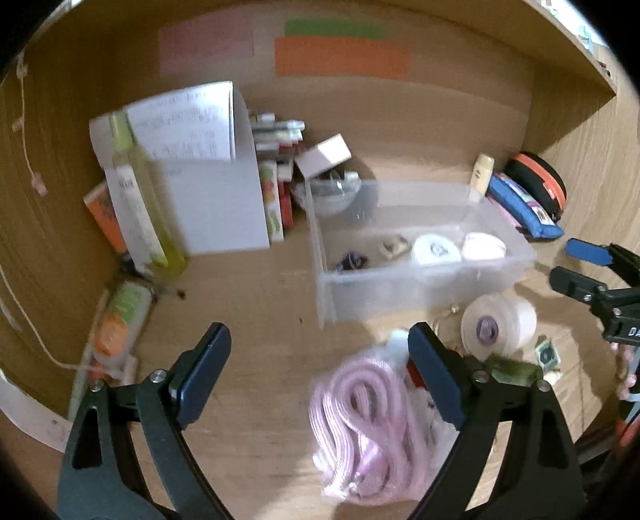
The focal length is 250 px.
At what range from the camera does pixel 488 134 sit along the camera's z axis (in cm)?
36.1

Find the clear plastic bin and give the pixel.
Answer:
[420, 288]

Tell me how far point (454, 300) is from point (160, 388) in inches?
10.77

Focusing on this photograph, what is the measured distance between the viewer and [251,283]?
281 millimetres

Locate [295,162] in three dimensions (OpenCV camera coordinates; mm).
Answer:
(-31, -131, 313)

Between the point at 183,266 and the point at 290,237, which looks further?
the point at 290,237

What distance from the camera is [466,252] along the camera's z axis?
26.0 cm

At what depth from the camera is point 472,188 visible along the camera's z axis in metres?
0.312

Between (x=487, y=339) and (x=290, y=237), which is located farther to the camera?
(x=290, y=237)

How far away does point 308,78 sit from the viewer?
0.288m

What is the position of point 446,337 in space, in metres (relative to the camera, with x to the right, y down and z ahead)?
(0.132, 0.081, 0.221)

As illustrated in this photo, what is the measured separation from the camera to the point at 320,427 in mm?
143

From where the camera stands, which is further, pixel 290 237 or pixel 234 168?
pixel 290 237

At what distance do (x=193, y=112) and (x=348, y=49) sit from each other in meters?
0.252

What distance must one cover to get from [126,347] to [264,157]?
26.3 centimetres

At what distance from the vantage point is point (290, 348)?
0.221 meters

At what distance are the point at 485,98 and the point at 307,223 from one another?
419mm

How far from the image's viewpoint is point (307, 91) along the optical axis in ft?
0.994

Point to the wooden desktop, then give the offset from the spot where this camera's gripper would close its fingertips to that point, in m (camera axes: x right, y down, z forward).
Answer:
(260, 303), offset (-0.063, 0.014, 0.129)
